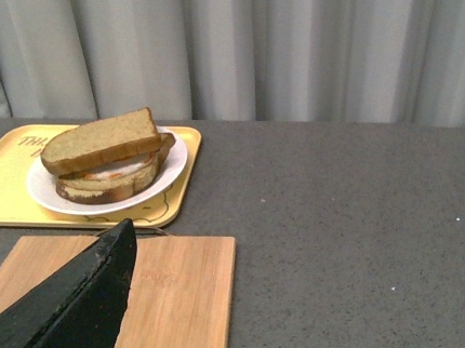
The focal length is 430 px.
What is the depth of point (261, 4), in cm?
68.1
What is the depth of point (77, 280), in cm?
7.7
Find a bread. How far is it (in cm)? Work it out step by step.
Position in the image: (108, 139)
Endpoints: (41, 158), (156, 127)
Size in the image = sqrt((156 - 41)^2 + (158 - 127)^2) = 119 px
Physical size: about 13.7 cm
Distance = focal length * physical size / size in the image = 430 * 13.7 / 119 = 49.5 cm
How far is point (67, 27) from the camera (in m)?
0.66
